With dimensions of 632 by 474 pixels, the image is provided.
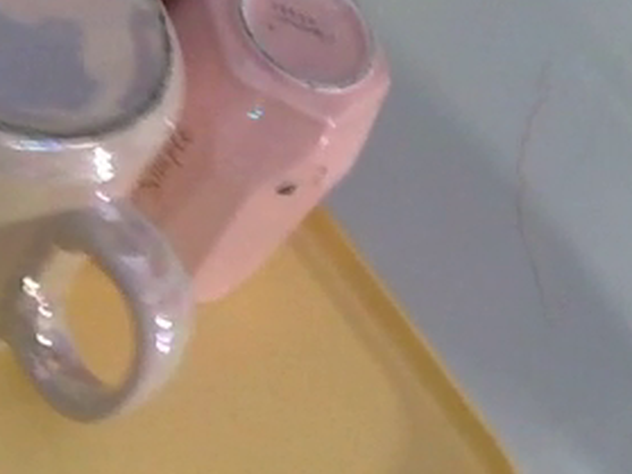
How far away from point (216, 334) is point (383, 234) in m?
0.11

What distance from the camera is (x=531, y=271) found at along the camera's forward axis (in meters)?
0.45

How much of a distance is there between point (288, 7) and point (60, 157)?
0.327 ft

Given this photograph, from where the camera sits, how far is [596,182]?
0.51 m

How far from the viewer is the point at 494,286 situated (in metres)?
0.43

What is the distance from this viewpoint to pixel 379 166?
1.396 ft

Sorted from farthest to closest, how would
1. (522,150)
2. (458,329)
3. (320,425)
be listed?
(522,150), (458,329), (320,425)

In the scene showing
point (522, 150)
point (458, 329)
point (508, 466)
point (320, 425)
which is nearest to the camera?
point (320, 425)

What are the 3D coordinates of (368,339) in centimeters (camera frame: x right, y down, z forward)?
(2.1, 4.2, 37.0)

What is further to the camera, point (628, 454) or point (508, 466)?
point (628, 454)

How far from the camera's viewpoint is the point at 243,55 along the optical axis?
252mm

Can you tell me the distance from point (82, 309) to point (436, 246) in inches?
7.00

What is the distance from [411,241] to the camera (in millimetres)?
414

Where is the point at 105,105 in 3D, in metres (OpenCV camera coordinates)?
(-0.051, -0.031, 0.212)

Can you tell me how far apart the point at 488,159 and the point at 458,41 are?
7.6 centimetres

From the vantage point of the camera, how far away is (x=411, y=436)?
0.36 m

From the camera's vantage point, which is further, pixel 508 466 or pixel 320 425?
pixel 508 466

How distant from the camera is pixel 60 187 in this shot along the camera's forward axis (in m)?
0.21

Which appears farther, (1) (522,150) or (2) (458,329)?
(1) (522,150)

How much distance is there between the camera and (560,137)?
0.51 meters

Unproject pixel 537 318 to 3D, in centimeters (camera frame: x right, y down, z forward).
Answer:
(10.4, 3.9, 43.3)

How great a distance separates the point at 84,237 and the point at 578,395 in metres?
0.28

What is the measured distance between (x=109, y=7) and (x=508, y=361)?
256 millimetres
